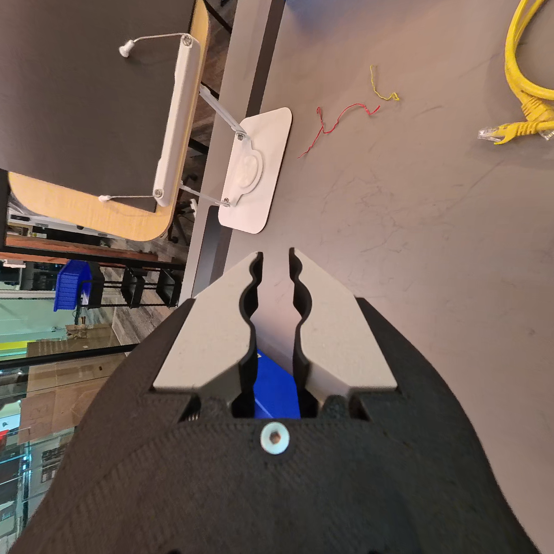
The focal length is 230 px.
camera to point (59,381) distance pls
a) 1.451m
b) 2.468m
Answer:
b)
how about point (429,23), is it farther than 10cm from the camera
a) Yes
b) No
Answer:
a)
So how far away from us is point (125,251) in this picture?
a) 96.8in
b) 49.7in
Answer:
a)
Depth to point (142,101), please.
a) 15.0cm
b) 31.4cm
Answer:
b)
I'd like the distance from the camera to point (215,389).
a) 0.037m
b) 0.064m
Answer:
b)
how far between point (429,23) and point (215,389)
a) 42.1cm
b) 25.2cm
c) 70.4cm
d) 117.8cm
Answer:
a)
